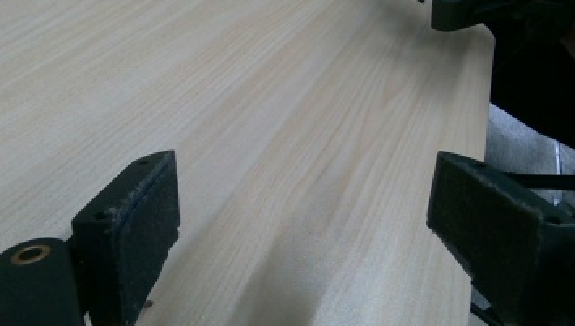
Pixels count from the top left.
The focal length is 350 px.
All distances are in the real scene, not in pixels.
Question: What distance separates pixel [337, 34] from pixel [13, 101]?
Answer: 18.3 cm.

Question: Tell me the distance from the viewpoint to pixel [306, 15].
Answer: 23.3 cm.

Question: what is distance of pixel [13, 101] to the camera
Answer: 12.4 cm.

